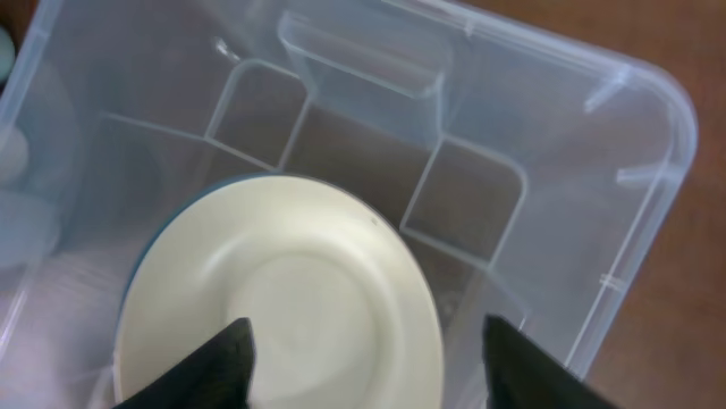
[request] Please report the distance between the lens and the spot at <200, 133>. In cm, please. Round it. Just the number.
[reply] 31
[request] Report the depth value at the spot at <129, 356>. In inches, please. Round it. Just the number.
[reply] 9
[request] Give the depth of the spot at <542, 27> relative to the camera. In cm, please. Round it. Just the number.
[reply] 26
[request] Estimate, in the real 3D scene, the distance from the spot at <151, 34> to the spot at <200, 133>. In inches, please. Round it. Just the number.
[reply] 4
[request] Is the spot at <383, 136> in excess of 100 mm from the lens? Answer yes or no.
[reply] yes
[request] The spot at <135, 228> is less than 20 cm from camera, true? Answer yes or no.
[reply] no
